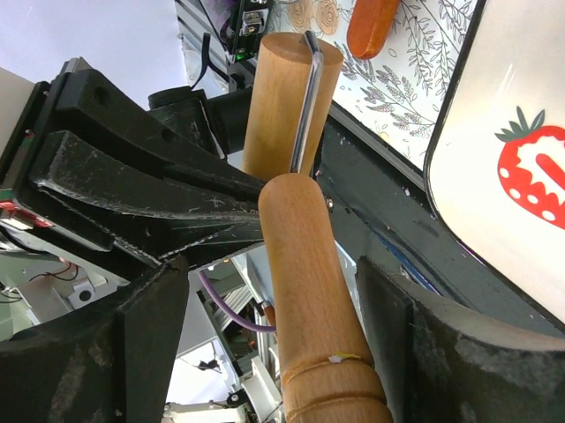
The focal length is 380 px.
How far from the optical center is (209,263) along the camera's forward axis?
205mm

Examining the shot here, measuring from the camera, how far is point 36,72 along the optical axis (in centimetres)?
55.2

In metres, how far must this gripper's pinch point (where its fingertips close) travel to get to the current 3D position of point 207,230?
0.05

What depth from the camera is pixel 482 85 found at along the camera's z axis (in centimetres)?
19.6

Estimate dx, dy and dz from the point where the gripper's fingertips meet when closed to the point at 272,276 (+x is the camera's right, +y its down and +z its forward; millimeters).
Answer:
(0, 4, -10)

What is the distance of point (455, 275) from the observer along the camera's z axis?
270 mm

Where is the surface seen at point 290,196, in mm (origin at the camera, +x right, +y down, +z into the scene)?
(3, -6, 153)

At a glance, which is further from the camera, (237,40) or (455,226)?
(237,40)

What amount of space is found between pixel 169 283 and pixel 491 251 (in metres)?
0.19

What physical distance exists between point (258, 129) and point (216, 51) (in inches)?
13.84

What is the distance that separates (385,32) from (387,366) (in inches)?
7.82

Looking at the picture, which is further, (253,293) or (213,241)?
(253,293)

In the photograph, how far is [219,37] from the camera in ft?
1.23

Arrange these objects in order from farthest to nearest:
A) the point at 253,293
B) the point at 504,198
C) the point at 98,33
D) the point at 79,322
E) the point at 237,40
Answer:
the point at 253,293
the point at 98,33
the point at 237,40
the point at 504,198
the point at 79,322

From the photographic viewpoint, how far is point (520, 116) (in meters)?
0.19

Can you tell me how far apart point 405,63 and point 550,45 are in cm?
8.8

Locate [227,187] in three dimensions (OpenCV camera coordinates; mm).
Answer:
(-26, -11, 179)

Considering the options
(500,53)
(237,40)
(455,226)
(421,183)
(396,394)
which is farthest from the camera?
(237,40)

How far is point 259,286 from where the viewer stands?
788mm

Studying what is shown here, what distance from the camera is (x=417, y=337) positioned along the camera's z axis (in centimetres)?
8.7

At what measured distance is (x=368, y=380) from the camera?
0.10 metres

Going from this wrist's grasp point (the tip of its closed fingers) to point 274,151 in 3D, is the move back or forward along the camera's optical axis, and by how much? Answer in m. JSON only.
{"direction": "forward", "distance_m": 0.047}

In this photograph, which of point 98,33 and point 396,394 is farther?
point 98,33

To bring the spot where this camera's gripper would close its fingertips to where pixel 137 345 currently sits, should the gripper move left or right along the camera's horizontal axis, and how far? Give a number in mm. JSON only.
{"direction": "left", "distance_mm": 32}

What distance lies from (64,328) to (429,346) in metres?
0.08

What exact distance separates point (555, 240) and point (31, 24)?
2.102 feet

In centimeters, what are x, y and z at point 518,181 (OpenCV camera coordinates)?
(12.2, -1.6, 19.9)
